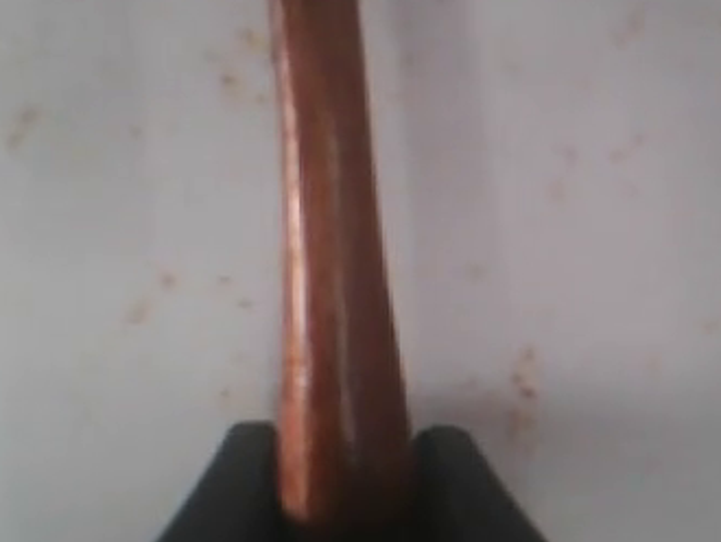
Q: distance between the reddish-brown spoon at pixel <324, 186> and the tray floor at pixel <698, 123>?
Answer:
45 mm
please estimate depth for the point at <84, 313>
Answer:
124 mm
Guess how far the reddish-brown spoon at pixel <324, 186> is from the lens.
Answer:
103 mm
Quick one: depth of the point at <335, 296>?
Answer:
103 mm
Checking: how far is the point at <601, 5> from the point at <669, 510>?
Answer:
60 mm
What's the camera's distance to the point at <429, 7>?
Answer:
117 mm
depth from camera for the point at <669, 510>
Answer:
131 mm
